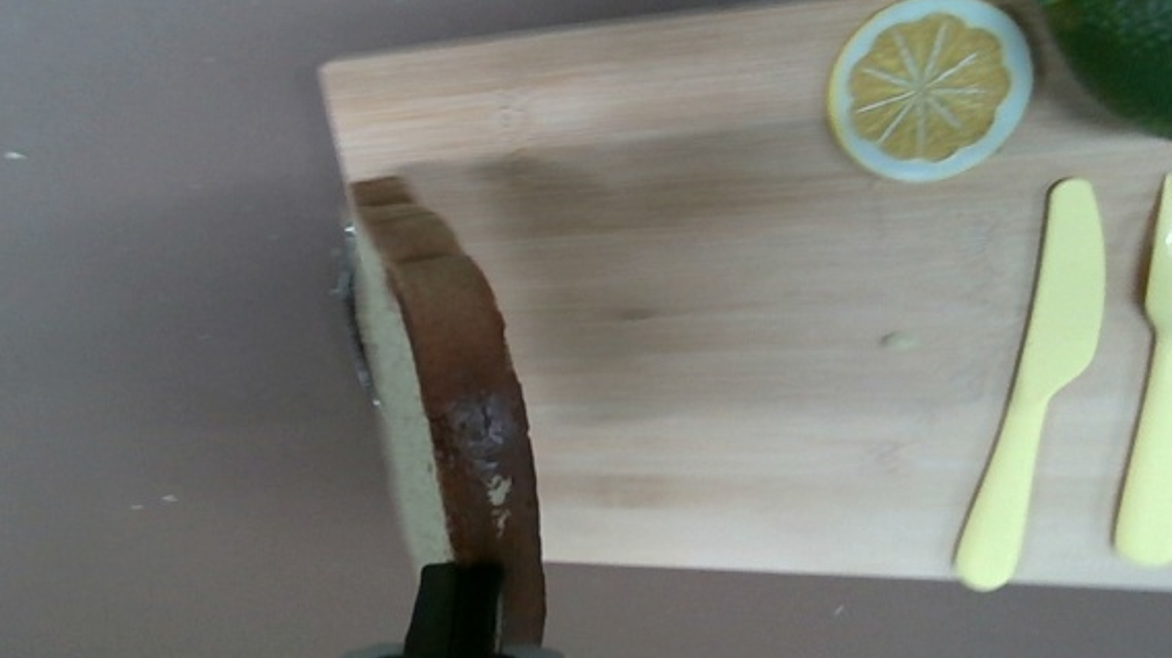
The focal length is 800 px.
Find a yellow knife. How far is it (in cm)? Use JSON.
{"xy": [1059, 343], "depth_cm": 27.8}
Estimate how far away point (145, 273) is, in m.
0.365
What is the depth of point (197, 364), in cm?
38.4
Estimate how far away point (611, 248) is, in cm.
30.0
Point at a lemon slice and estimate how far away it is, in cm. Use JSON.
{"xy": [931, 83], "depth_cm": 24.8}
